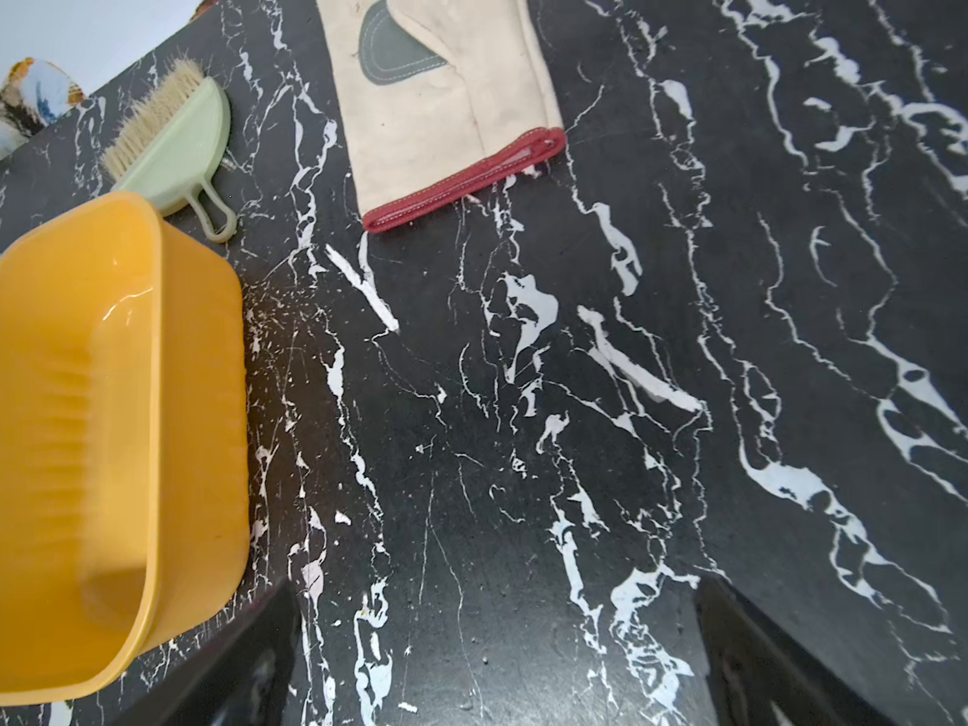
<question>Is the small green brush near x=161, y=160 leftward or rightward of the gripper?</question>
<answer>left</answer>
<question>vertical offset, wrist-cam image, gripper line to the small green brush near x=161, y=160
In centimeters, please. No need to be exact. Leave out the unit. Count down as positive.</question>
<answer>-8</answer>
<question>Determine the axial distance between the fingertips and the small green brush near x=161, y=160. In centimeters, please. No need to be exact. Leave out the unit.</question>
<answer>29</answer>
